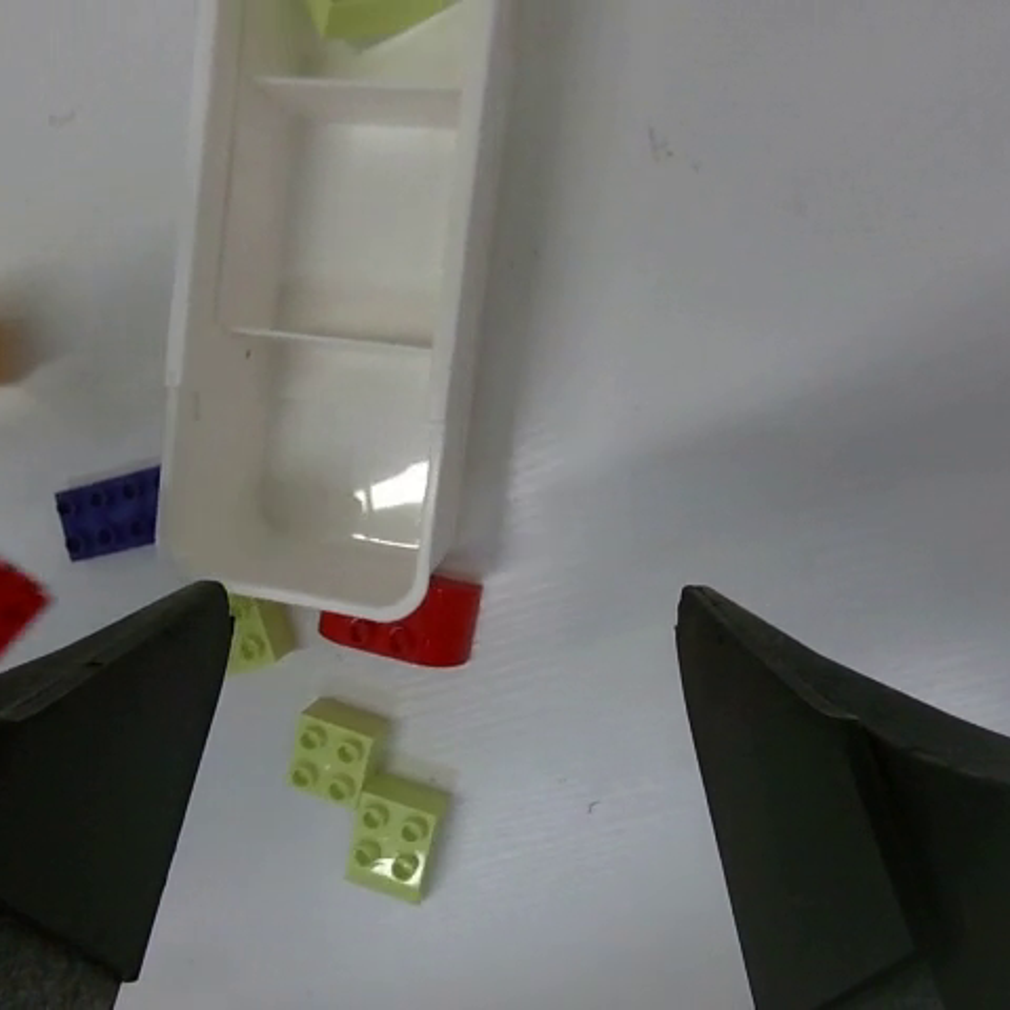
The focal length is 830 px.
**Question:** If you covered the left half of this photo with your hand, would most of the lime green lego at pixel (339, 741) still be visible? Answer in JSON.
**Answer:** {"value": "no"}

**Question:** A card covers exactly one half of the image, right or left. Which half must it be if the lime green brick at pixel (264, 636) is showing? Answer in JSON.
**Answer:** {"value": "right"}

